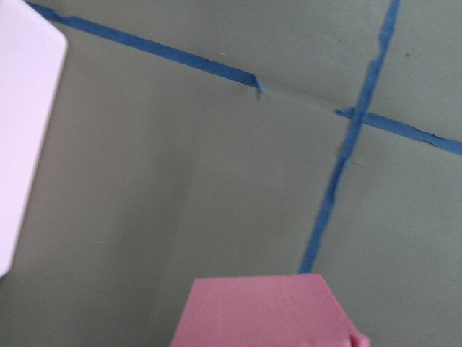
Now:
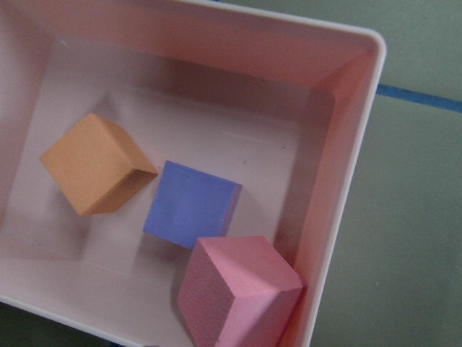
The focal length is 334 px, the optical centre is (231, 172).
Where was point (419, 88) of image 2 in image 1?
[155, 37]
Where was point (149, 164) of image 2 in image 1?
out of view
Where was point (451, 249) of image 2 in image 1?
[172, 211]
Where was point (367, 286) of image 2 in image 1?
[88, 244]
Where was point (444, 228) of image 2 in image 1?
[167, 189]
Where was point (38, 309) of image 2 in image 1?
out of view
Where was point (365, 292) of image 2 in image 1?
[87, 250]
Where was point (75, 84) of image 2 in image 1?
out of view
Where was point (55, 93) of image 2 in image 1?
out of view
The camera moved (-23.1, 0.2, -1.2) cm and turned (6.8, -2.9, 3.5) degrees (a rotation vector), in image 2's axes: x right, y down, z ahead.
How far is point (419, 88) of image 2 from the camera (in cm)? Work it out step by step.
Same point in image 1: (155, 37)
Lens distortion: small
With the camera's turn undone = (155, 37) rotated by (-6.8, 2.9, -3.5) degrees = (169, 86)
Parallax in x = 169 - 419 = -250 px
Pixels from centre = 169 - 231 = -62 px
Depth = (focal length × move right - pixels from centre × move ahead) / parallax = (334 × (-23.1) - (-62) × (-1.2)) / (-250) = (-7715.4 - 74.4) / (-250) = -7789.8 / (-250) = 31.2 cm
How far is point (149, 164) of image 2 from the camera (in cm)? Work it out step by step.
Same point in image 1: out of view, so can't triangulate
Depth ≈ 32.5 cm
